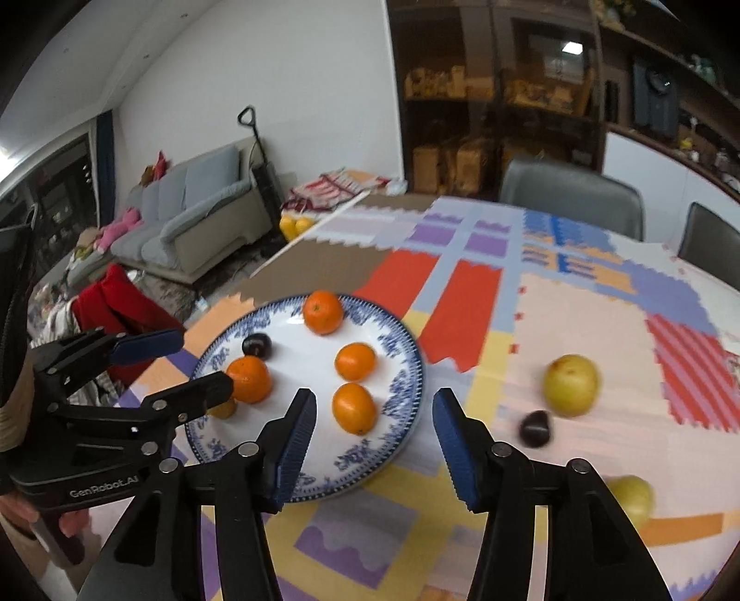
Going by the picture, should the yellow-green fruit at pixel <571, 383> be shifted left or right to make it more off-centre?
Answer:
right
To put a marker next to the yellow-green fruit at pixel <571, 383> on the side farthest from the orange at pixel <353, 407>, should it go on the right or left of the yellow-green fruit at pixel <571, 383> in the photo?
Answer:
right
